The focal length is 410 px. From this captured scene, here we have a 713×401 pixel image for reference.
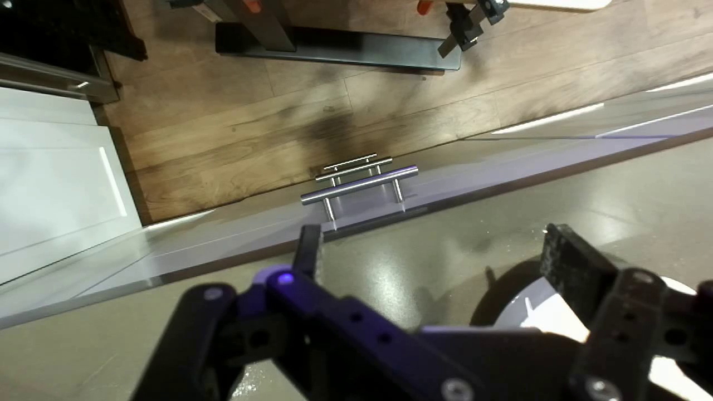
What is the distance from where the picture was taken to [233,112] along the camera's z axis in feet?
4.467

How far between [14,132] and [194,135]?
20.16 inches

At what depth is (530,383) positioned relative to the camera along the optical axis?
0.082 m

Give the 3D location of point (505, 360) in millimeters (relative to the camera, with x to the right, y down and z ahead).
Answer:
(32, 34, 88)

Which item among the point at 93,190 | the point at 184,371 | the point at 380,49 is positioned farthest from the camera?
the point at 380,49

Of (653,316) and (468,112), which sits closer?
(653,316)

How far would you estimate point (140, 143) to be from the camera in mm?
1359

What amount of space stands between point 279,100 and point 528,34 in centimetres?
87.0

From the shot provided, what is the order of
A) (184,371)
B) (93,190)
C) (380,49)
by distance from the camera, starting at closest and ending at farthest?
(184,371) < (93,190) < (380,49)

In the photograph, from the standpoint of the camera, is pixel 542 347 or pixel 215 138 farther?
pixel 215 138

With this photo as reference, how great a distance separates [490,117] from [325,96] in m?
0.574

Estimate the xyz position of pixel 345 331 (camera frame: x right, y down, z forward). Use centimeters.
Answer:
(-0.3, 2.8, 8.8)

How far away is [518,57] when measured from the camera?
4.567 ft

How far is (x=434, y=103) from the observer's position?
55.00 inches

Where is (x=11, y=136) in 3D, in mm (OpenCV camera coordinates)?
(-761, -145, 896)

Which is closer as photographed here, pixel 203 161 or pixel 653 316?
pixel 653 316

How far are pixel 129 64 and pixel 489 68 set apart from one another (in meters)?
1.188

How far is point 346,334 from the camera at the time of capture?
8.7cm

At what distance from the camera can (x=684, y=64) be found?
4.679 ft

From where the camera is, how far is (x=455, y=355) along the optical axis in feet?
0.292

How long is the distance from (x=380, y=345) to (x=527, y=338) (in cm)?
3.7

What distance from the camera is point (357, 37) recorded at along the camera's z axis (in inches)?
50.73

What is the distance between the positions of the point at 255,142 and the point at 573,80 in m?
1.111
